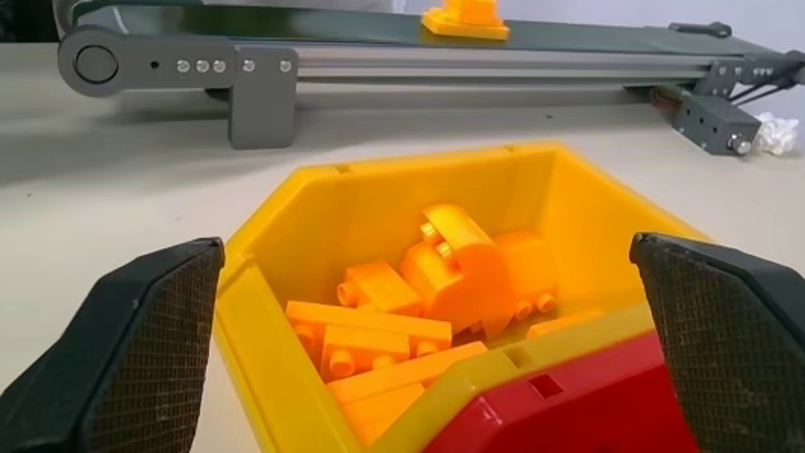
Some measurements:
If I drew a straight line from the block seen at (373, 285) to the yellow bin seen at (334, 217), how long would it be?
33 millimeters

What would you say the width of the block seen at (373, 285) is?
30 millimeters

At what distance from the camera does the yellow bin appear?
240 millimeters

